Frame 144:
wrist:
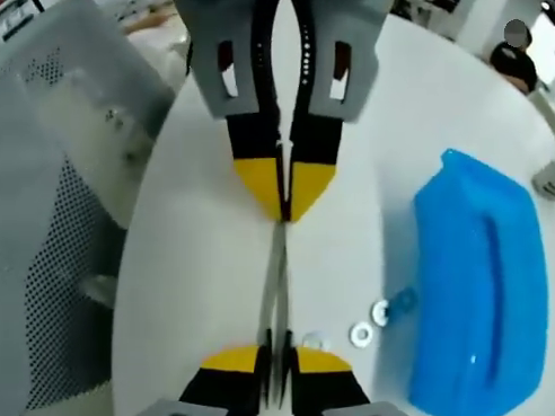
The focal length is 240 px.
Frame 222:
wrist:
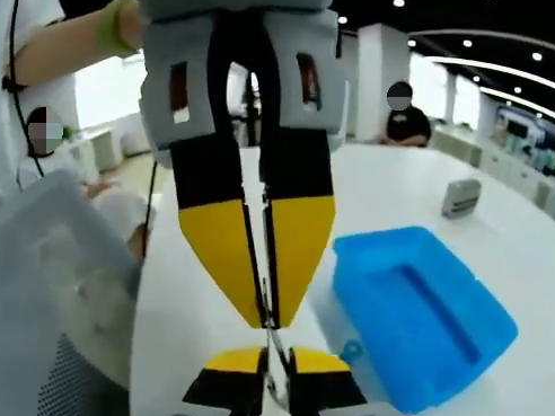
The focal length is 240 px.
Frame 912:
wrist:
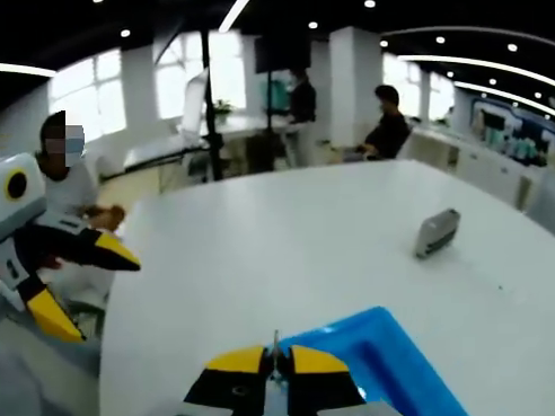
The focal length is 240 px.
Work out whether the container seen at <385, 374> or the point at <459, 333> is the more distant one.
The point at <459, 333>.
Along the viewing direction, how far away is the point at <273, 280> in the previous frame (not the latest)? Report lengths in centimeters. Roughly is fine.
8 centimetres.
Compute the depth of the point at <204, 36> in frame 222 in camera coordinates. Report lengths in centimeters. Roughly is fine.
7 centimetres.
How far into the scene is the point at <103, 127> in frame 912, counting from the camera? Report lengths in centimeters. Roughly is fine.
304 centimetres.
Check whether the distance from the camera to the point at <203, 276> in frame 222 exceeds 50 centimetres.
No.
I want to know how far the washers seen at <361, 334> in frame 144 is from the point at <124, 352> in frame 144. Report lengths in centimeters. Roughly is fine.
15 centimetres.
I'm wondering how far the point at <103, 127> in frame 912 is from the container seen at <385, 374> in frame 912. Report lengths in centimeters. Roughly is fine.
444 centimetres.
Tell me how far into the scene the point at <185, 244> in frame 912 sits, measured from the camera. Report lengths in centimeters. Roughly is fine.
42 centimetres.
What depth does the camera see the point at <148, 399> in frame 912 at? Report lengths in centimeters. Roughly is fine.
15 centimetres.
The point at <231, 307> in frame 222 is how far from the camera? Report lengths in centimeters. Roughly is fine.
21 centimetres.
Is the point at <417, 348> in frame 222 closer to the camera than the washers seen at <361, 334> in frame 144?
No.
